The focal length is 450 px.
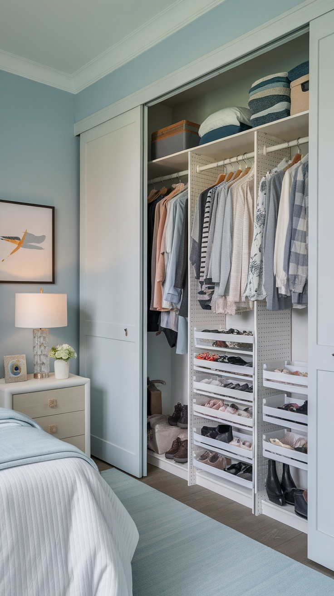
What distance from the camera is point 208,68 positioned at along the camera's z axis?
2520 mm

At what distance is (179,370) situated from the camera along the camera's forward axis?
3654 millimetres

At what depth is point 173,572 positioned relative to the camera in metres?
2.01

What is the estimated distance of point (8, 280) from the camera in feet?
10.8

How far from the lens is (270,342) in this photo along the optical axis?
2605 mm

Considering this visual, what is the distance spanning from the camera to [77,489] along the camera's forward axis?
1.57 meters

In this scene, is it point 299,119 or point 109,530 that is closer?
point 109,530

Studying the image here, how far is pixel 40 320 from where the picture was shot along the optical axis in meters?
2.97

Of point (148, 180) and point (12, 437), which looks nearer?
point (12, 437)

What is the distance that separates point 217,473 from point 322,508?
861 mm

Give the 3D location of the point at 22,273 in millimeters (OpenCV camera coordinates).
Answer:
(-1065, -183, 3359)

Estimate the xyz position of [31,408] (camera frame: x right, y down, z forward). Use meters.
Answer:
(-0.86, 0.70, 2.90)

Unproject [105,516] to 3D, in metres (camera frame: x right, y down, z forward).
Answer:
(-0.22, 0.78, 1.63)

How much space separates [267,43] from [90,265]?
6.49ft

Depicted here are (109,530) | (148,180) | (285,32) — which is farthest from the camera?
(148,180)

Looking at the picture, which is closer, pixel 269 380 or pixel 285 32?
pixel 285 32

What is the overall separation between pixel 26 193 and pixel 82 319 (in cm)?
105

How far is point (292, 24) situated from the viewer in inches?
82.2

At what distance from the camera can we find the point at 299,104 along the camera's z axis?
2.27 meters

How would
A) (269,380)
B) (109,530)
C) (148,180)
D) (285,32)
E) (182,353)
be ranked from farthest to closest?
(148,180) → (182,353) → (269,380) → (285,32) → (109,530)

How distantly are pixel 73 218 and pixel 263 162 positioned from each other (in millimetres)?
1730

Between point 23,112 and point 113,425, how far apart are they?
2.39 metres

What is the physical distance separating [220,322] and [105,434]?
120 centimetres
